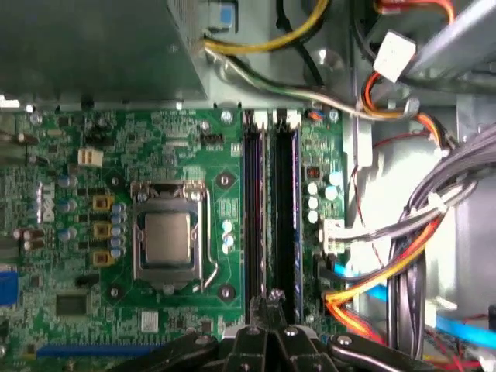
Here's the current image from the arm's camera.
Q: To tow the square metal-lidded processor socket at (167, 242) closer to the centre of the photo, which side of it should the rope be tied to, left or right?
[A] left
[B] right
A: B
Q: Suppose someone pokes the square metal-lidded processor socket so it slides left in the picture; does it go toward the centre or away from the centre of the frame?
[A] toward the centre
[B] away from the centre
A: B
